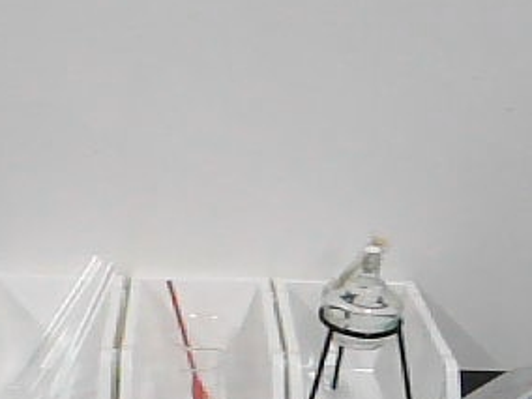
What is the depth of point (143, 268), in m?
1.027
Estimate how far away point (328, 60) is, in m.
0.928
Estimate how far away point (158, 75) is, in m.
0.941
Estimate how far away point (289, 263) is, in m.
1.015
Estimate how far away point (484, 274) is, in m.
1.025
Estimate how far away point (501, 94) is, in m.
0.944
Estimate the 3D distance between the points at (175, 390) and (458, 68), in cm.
44.1
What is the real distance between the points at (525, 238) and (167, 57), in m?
0.437
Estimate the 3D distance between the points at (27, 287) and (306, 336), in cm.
31.7
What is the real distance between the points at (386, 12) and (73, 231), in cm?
39.3
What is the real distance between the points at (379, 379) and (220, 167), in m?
0.297
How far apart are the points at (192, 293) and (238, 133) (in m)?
0.183
